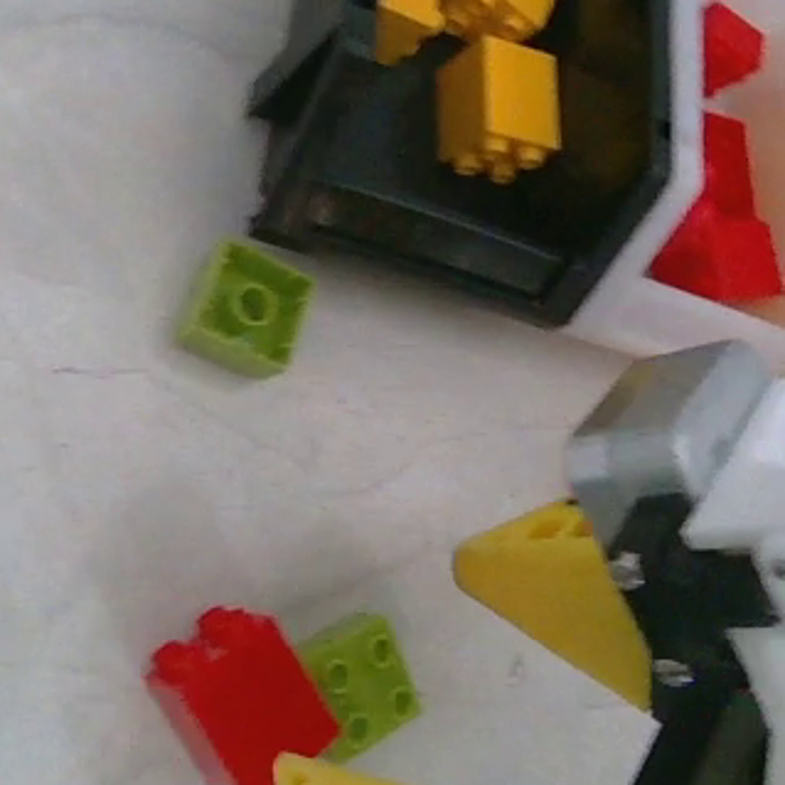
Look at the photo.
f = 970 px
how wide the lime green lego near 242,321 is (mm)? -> I'd estimate 35 millimetres.
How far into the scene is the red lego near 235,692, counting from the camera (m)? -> The depth is 0.253 metres.
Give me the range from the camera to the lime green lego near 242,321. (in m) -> Maybe 0.290 metres.
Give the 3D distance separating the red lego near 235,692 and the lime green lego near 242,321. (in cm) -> It's about 10.3 centimetres.
